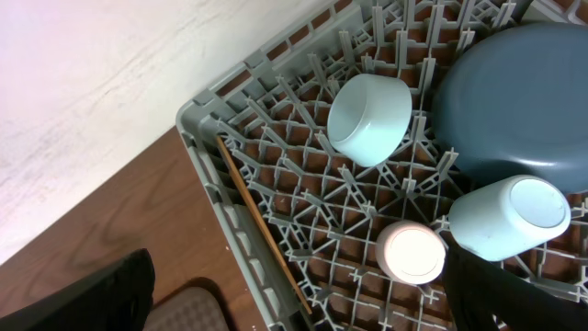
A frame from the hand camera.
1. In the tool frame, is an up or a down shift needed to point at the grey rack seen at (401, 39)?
Shift up.
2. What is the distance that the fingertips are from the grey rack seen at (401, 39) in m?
0.377 m, roughly.
